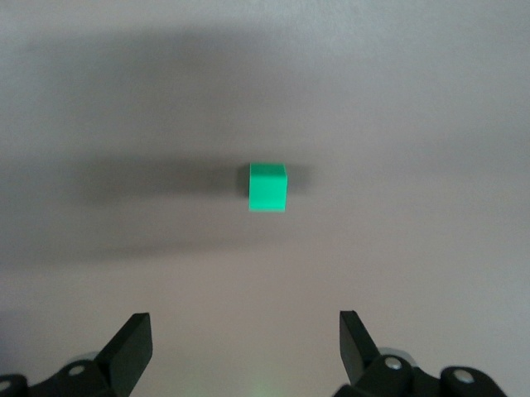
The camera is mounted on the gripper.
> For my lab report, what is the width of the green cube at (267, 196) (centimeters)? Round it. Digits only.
4
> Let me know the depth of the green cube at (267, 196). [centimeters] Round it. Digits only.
31
